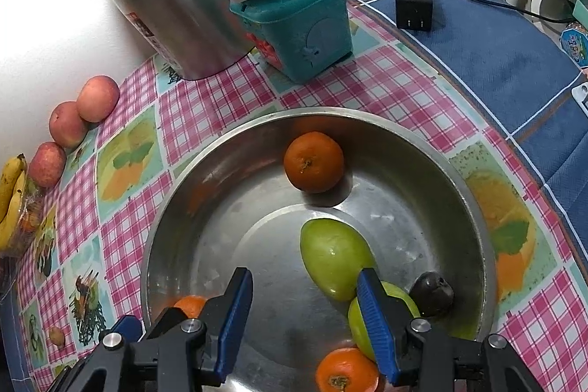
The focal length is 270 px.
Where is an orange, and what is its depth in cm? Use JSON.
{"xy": [314, 162], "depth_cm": 16.4}
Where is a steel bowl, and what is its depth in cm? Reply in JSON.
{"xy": [453, 176], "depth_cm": 13.9}
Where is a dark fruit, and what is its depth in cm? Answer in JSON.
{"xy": [432, 293], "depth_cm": 13.5}
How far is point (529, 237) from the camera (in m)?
0.139
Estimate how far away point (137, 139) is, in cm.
27.0
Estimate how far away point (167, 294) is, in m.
0.181
